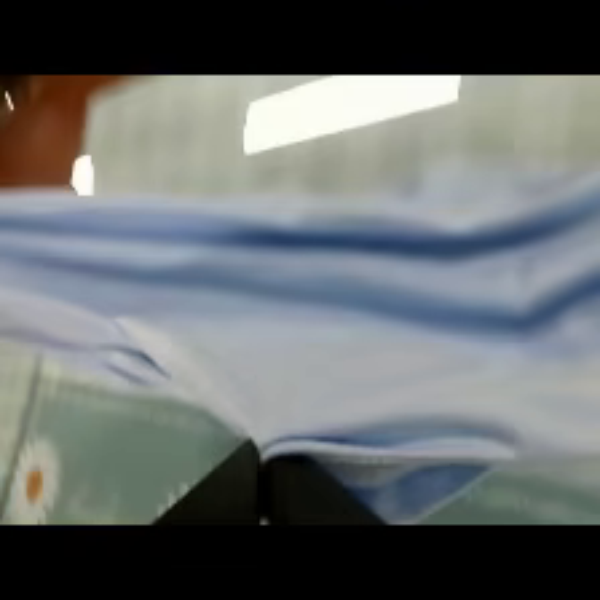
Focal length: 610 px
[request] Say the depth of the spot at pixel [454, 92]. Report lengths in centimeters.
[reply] 45.5cm
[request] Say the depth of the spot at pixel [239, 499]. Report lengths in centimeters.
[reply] 14.4cm
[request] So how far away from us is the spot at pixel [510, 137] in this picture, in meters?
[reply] 0.425m
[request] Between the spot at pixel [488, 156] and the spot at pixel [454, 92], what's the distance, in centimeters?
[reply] 6.3cm
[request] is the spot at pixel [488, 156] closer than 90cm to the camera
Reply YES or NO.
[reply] YES
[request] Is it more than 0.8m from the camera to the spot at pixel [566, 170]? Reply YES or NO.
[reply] NO
